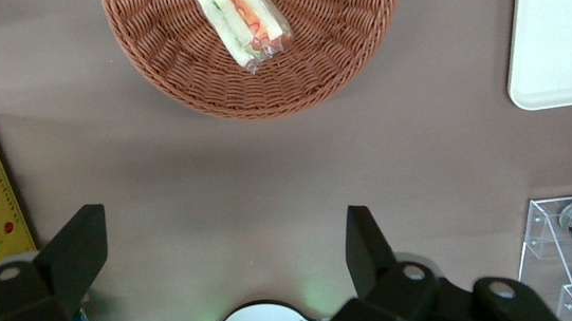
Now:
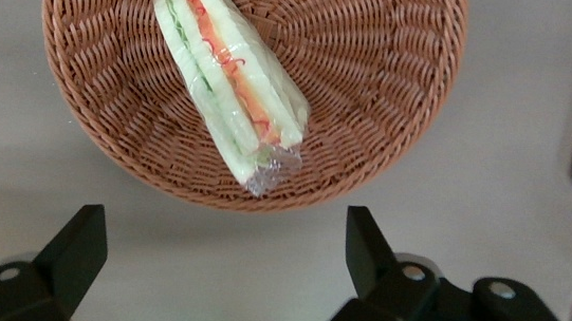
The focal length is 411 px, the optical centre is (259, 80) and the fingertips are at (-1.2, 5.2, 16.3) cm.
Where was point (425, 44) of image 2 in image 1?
out of view
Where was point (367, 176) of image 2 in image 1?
[338, 86]
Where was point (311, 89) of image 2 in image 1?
[294, 23]
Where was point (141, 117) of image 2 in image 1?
[167, 50]
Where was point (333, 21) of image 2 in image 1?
out of view
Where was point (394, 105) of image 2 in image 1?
[356, 30]
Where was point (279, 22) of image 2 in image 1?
out of view
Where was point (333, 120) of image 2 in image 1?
[313, 50]
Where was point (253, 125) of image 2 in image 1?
[249, 27]
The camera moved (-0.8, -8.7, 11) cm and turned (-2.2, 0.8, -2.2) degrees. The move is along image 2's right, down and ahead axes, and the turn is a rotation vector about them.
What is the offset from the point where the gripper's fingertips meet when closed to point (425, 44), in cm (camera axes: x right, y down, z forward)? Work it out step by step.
In image 1: out of view, so can't triangulate
Estimated depth ≈ 30.1 cm
Right of the camera = (x - centre x) · depth / focal length = (425 - 259) · 30.1 / 411 = 12.2 cm
Down from the camera = (y - centre y) · depth / focal length = (44 - 80) · 30.1 / 411 = -2.6 cm
Offset = (right, down, depth) - fingertips = (12.2, -2.6, 30.1) - (-1.2, 5.2, 16.3) = (13.4, -7.8, 13.8) cm
Would the fingertips close on that exact spot? no
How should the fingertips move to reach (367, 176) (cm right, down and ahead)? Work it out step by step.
In image 1: (338, 86)
Lens distortion: small
Corrected for the turn = (338, 86) rotated by (2.2, -0.8, 2.2) degrees = (332, 73)
Disparity in y = 73 - 176 = -103 px
Pixels from centre = 73 - 80 = -7 px
Depth = (focal length · move down - pixels from centre · move ahead) / disparity = (411 · (-8.7) - (-7) · 11) / (-103) = (-3575.7 - (-77)) / (-103) = -3498.7 / (-103) = 34.0 cm
Right of the camera = (x - centre x) · depth / focal length = (367 - 259) · 34.0 / 411 = 8.9 cm
Down from the camera = (y - centre y) · depth / focal length = (176 - 80) · 34.0 / 411 = 7.9 cm
Offset = (right, down, depth) - fingertips = (8.9, 7.9, 34.0) - (-1.2, 5.2, 16.3) = (10.1, 2.7, 17.7) cm
Would the fingertips close on that exact spot? no
